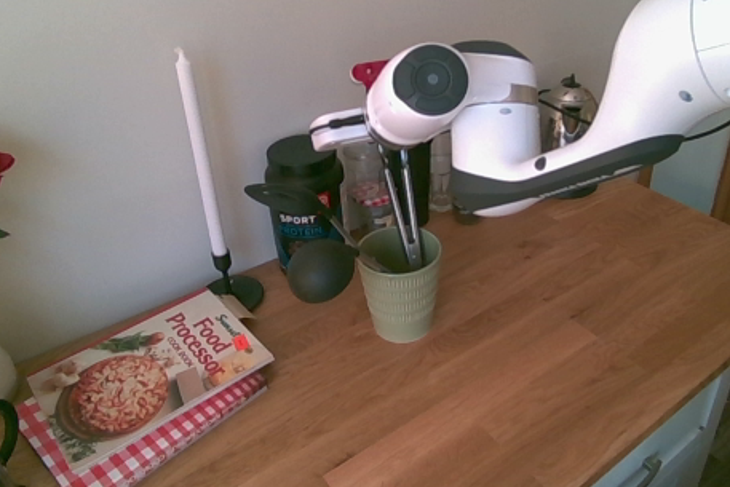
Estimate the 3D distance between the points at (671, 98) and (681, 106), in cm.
1.1
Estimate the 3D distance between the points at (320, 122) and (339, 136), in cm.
3.0
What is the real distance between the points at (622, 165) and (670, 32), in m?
0.121
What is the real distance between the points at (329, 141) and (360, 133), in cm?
3.7
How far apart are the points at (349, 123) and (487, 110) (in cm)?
17.8
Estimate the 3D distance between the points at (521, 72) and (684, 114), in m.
0.196
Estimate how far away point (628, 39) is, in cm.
50.4
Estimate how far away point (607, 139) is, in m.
0.537
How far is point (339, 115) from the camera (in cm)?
75.3
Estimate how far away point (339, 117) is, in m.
0.753
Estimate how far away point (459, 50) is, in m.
0.654
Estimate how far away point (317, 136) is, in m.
0.773
